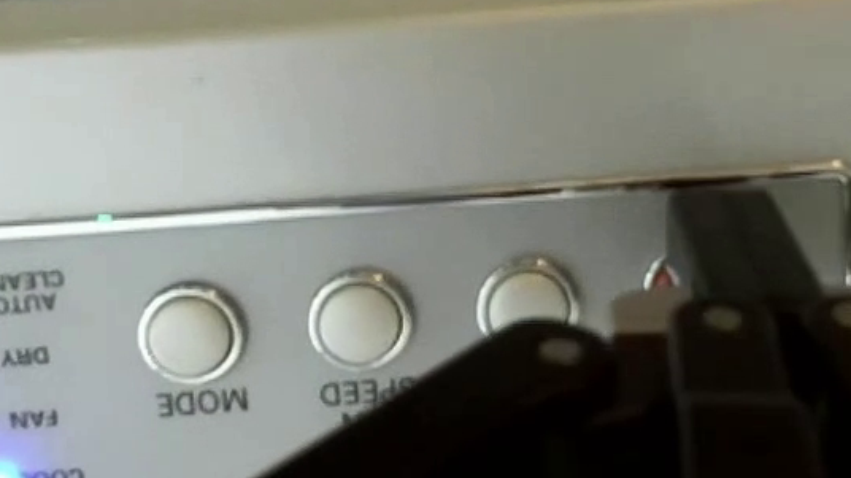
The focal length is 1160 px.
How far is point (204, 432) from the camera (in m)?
0.182
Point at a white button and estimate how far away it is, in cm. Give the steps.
Location: (191, 337)
Endpoints: (140, 333), (242, 333)
Apparent span = 242 − 140 = 102 px
Actual span ≈ 1.5 cm
Depth = focal length × actual span ÷ apparent span = 1160 × 1.5 ÷ 102 = 17.1 cm
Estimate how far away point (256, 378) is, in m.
0.181
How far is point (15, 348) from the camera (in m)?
0.178
